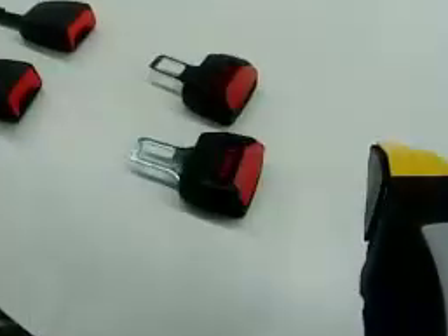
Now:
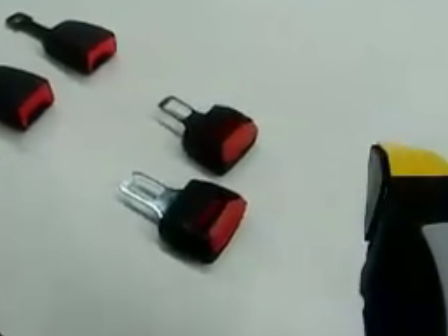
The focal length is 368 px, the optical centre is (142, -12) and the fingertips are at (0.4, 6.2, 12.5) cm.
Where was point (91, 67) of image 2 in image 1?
[73, 43]
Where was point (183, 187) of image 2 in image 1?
[195, 143]
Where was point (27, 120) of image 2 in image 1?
[18, 109]
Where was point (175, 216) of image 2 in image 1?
[193, 175]
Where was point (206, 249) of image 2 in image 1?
[234, 202]
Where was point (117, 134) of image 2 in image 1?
[113, 104]
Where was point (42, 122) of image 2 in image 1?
[34, 109]
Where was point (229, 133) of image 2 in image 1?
[228, 80]
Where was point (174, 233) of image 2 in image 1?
[195, 192]
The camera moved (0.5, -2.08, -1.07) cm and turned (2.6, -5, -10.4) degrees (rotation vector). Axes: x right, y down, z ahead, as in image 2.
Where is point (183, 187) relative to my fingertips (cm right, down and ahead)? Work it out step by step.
Match in image 1: (195, 143)
Lens distortion: too large to triangulate
Estimated depth ≈ 22.4 cm
Right of the camera ≈ 2.8 cm
Down from the camera ≈ 13.6 cm
Offset = (right, down, depth) - fingertips = (2.8, 13.6, 22.4) - (0.4, 6.2, 12.5) = (2.4, 7.4, 9.9) cm
Is that point where the fingertips would close? no
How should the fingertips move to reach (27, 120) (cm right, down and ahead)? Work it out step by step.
Match in image 1: (18, 109)
Lens distortion: too large to triangulate
Estimated depth ≈ 29.3 cm
Right of the camera ≈ -10.0 cm
Down from the camera ≈ 11.5 cm
Offset = (right, down, depth) - fingertips = (-10.0, 11.5, 29.3) - (0.4, 6.2, 12.5) = (-10.4, 5.3, 16.8) cm
Is that point where the fingertips would close? no
